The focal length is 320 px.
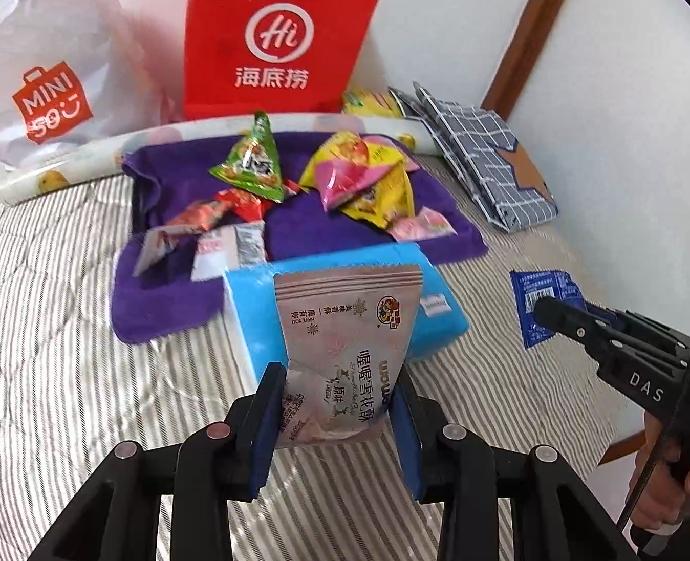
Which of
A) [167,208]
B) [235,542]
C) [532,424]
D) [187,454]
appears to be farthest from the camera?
[167,208]

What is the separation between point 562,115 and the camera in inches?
20.27

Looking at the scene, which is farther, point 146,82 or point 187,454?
point 146,82

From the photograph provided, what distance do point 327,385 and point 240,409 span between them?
0.028m

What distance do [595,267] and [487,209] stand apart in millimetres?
359

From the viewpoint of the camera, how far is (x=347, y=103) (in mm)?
441

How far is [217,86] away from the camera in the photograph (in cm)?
32.0

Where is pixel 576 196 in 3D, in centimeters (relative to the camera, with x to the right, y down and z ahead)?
(51.4, -19.2, 54.5)

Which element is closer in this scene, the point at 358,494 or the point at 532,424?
the point at 358,494

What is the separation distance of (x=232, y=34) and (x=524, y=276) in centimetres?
39.1

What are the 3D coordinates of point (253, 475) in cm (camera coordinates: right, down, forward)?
(-2.2, 4.6, 6.2)

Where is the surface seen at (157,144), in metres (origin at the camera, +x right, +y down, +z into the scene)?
(-0.206, -0.153, 0.281)

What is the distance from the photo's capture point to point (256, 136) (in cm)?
26.1

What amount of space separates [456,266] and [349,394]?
0.279 meters

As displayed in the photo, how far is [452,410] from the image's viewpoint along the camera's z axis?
0.230 metres

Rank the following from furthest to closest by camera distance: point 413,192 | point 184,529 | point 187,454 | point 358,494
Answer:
1. point 413,192
2. point 358,494
3. point 187,454
4. point 184,529

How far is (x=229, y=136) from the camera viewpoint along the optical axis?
321 millimetres

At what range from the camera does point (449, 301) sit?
222 millimetres

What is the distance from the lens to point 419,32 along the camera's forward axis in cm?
46.0

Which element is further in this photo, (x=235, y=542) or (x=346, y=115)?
(x=346, y=115)

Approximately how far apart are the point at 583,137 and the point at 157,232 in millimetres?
764

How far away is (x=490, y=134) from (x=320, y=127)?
38.4 cm

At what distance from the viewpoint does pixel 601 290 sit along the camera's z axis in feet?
1.446
